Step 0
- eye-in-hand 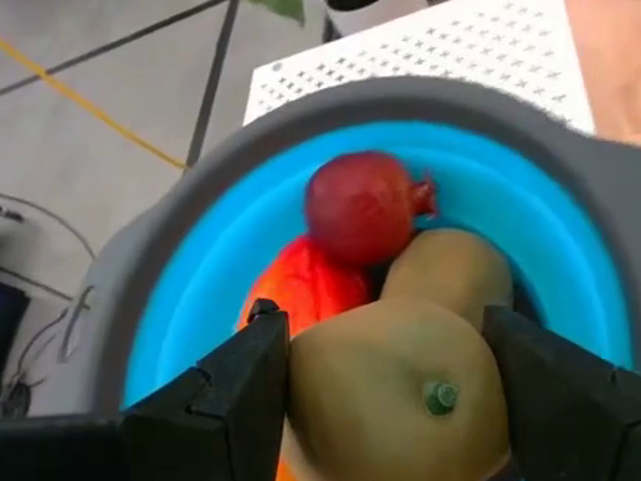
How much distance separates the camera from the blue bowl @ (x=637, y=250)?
11.3cm
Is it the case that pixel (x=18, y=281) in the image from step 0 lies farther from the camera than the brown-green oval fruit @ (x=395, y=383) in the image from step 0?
Yes
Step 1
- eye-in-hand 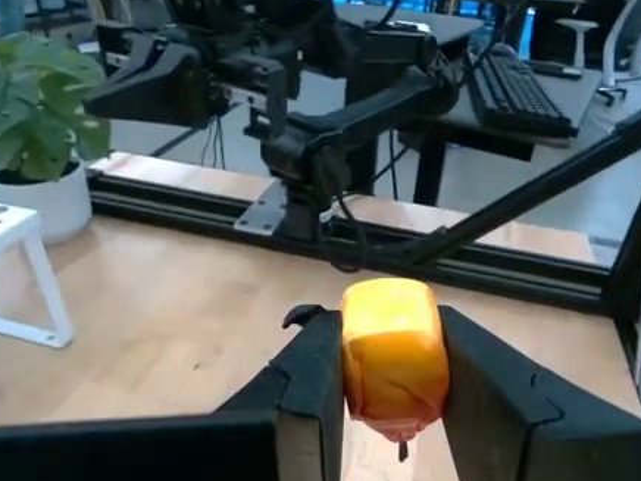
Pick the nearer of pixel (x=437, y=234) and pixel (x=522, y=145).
Pixel (x=437, y=234)
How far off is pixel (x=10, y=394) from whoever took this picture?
39.6cm
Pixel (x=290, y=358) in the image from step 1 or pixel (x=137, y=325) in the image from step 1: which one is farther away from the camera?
Pixel (x=137, y=325) in the image from step 1
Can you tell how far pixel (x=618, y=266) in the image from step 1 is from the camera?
47.6cm
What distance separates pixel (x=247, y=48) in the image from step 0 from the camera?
223.6cm
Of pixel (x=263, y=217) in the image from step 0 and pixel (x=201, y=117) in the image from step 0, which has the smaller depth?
Pixel (x=263, y=217) in the image from step 0
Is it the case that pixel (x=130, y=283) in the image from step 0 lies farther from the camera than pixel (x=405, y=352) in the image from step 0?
Yes
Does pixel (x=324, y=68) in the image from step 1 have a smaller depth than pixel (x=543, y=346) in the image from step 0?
No
